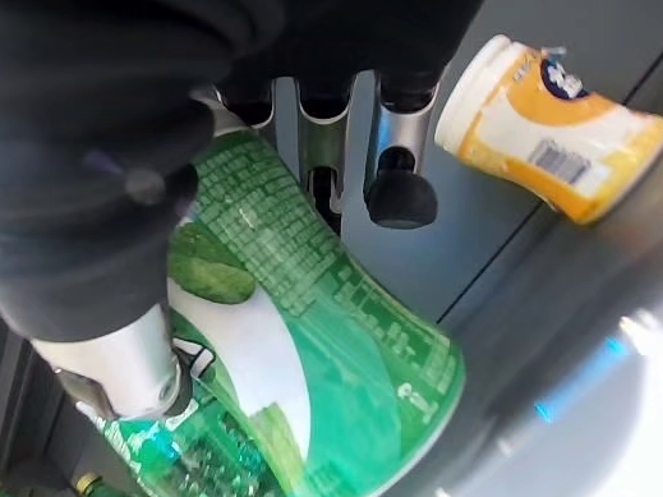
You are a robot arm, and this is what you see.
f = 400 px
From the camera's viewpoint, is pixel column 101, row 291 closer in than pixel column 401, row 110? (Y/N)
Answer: Y.
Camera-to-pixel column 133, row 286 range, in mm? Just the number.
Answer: 67
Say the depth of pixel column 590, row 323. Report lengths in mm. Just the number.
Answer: 130
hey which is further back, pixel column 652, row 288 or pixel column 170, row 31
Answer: pixel column 652, row 288
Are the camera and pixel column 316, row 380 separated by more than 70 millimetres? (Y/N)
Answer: Y.
